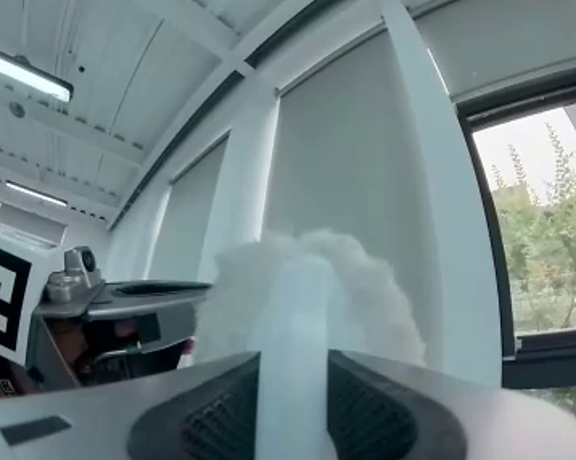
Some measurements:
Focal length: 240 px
### distance from point (272, 132) to point (94, 230), in inches? Tell me briefly.
~208.7 inches

### distance from point (340, 12) to point (163, 164), in inches? Tell me briefly.
~90.5 inches

### distance from point (300, 188) to point (374, 224), in inches? Tell me briefly.
~15.7 inches

### Point (340, 12) is less than 60 inches from camera, true? Reply YES or NO.
YES

### nearer the camera? point (163, 164) or point (94, 230)
Tell me briefly.
Point (163, 164) is closer.

